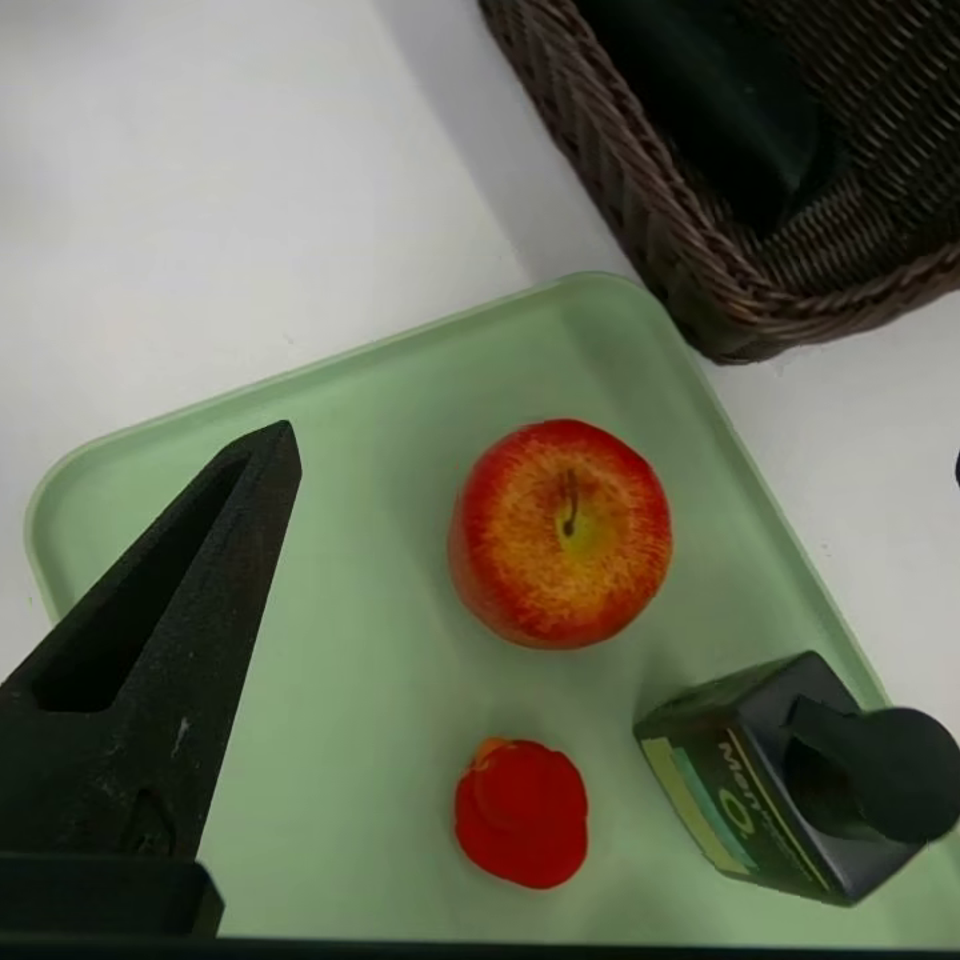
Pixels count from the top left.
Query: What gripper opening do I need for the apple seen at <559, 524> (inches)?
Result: roughly 2.8in
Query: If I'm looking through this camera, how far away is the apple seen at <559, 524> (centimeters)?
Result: roughly 28.5cm
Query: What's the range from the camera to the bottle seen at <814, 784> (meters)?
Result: roughly 0.218m
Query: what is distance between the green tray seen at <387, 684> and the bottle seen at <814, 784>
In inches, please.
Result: roughly 6.3in
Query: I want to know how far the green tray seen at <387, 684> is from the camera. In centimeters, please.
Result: roughly 31.6cm
